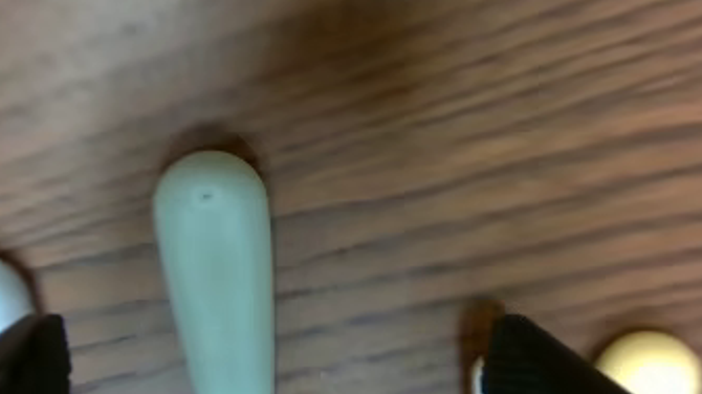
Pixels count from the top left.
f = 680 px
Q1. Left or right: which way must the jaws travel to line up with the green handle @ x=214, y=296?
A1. I'm going with left.

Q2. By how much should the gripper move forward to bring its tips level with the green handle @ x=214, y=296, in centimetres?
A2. Approx. 3.7 centimetres.

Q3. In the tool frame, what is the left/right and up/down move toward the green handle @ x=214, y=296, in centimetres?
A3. Shift 1.0 centimetres to the left and 2.2 centimetres down.

